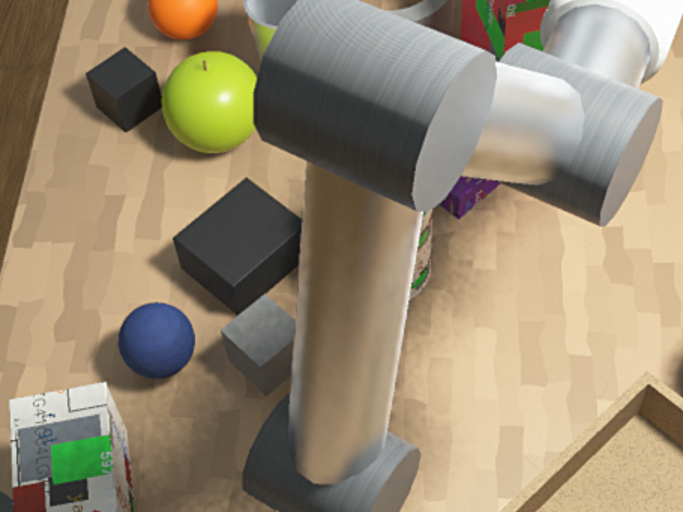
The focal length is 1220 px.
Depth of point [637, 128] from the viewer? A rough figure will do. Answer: 58 centimetres.
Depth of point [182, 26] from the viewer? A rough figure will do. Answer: 108 centimetres.
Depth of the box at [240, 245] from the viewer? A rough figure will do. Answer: 92 centimetres.
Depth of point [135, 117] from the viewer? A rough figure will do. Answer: 105 centimetres.
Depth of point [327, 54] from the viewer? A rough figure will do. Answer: 47 centimetres.
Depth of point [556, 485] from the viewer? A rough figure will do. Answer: 83 centimetres.
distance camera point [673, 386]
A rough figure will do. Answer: 89 centimetres.
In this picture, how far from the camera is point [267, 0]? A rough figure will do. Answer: 102 centimetres.
